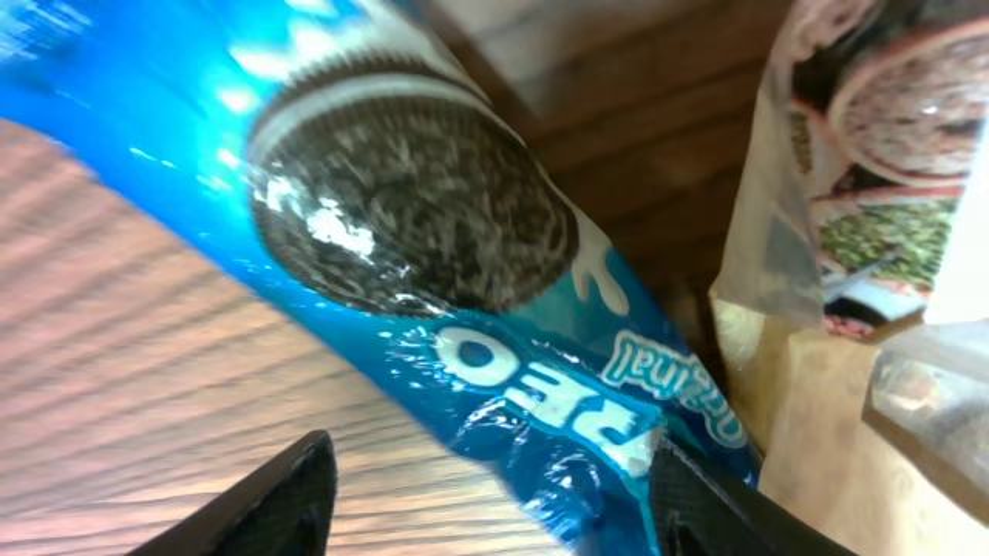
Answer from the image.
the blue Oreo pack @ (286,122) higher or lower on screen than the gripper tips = higher
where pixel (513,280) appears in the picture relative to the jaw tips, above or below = above
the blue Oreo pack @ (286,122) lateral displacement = 28 mm left
